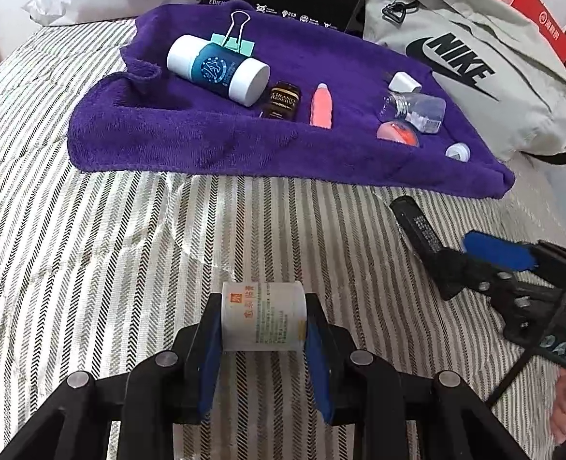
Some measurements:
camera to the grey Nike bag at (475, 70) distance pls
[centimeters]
28.8 cm
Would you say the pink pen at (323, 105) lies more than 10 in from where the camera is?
No
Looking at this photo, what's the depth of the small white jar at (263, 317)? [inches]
4.0 in
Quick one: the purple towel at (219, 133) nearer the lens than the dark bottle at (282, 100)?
Yes
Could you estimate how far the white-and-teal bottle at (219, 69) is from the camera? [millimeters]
183 mm
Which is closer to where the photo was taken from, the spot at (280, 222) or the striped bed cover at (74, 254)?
The striped bed cover at (74, 254)
